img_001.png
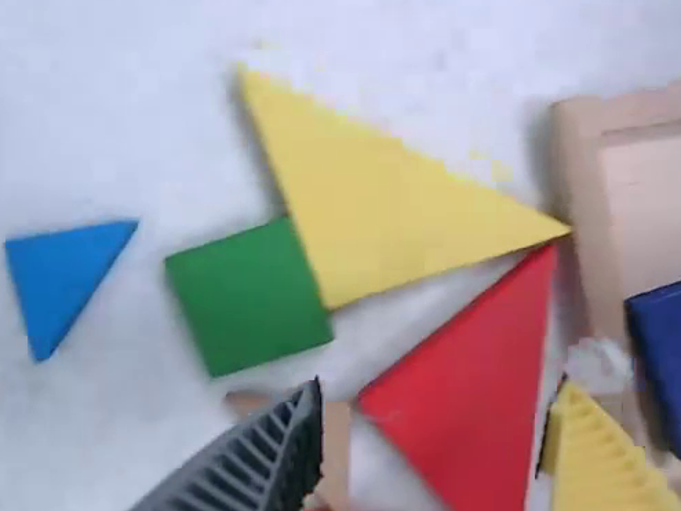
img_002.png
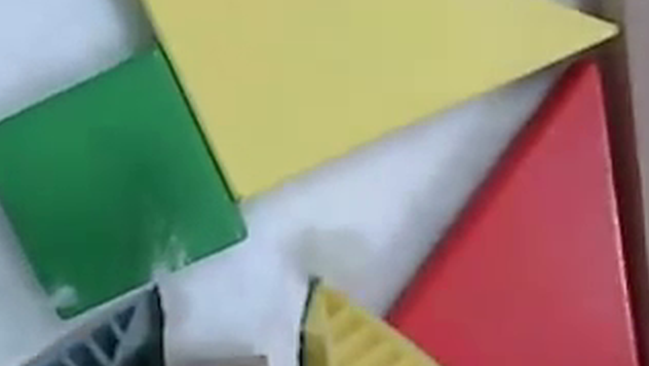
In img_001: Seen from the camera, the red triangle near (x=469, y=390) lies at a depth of 171 mm.
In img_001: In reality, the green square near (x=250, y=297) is 36 mm wide.
